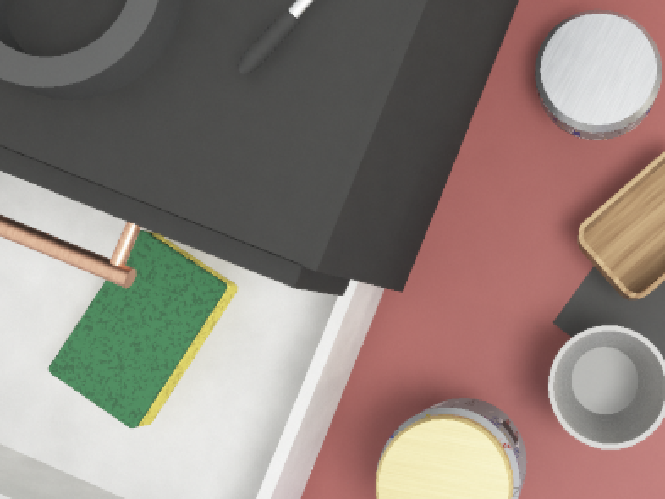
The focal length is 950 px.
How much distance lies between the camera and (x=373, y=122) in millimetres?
442

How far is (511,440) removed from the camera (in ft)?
1.845

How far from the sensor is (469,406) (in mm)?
575

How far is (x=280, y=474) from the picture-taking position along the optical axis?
57.9 centimetres

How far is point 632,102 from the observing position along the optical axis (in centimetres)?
59.9

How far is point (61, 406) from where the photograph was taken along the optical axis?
70.3cm

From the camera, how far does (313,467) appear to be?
2.183ft

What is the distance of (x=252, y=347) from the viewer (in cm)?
67.4

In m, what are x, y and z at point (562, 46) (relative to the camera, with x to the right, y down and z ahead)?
(0.153, -0.136, 0.613)

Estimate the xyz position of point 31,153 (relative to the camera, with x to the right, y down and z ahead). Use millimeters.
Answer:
(-141, -47, 482)
